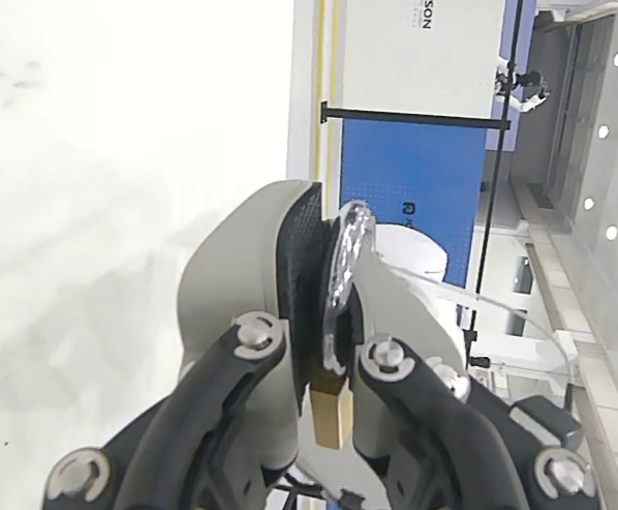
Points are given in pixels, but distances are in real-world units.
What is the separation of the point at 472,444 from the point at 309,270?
55mm

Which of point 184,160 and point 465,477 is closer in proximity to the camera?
point 465,477

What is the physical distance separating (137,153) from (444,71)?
3181 millimetres

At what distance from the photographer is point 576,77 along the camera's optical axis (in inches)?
245.62

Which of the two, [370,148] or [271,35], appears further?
[370,148]

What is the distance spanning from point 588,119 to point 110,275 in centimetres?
735.0

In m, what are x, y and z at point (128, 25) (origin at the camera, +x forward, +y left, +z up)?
(0.310, 0.114, 0.145)

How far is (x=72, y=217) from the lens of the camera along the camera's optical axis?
0.299m

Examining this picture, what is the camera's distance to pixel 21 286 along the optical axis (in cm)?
27.1

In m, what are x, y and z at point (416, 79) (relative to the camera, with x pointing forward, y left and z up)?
(3.204, -0.718, 1.168)

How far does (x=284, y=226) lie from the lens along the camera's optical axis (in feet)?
0.355

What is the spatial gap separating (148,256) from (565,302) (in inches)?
271.39

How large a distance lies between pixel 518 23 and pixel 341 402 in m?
3.800

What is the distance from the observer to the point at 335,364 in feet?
0.378

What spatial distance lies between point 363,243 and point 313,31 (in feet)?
10.933

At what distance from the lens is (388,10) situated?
309.1 cm

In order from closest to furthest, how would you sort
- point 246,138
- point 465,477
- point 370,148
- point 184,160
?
1. point 465,477
2. point 184,160
3. point 246,138
4. point 370,148

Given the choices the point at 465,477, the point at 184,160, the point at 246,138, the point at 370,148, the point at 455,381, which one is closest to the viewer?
the point at 465,477

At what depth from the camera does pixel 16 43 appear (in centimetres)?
23.5

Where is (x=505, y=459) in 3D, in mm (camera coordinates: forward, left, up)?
(73, -29, -31)

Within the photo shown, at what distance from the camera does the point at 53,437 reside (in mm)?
325

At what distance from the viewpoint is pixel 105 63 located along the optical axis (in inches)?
11.70

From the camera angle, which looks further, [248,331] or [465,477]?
[248,331]
